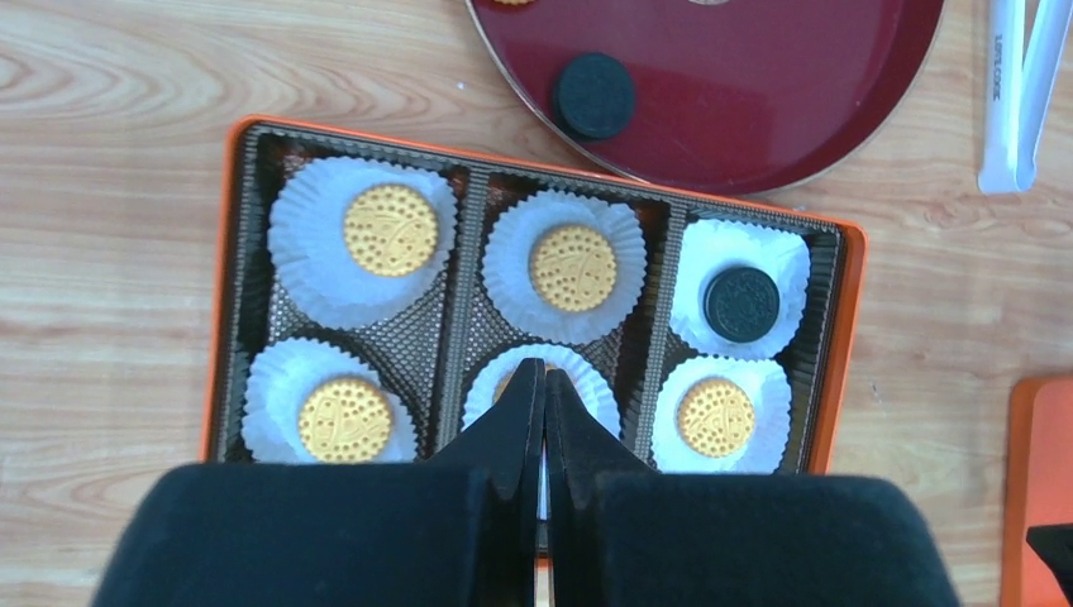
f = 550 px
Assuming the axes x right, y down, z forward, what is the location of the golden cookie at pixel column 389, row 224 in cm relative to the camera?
[-7.9, -4.3, 27.5]
